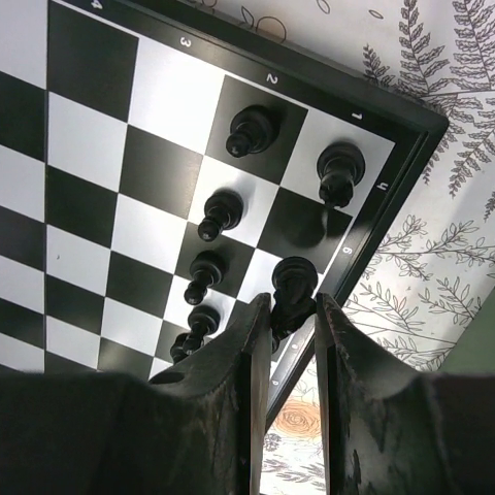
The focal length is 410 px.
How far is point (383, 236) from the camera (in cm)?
16.4
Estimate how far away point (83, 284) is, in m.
0.203
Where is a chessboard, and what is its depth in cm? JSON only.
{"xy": [100, 103], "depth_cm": 15.1}
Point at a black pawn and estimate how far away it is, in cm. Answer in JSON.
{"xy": [207, 268], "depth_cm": 17.8}
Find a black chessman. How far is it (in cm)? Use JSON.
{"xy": [340, 162], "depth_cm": 13.9}
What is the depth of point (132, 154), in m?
0.161
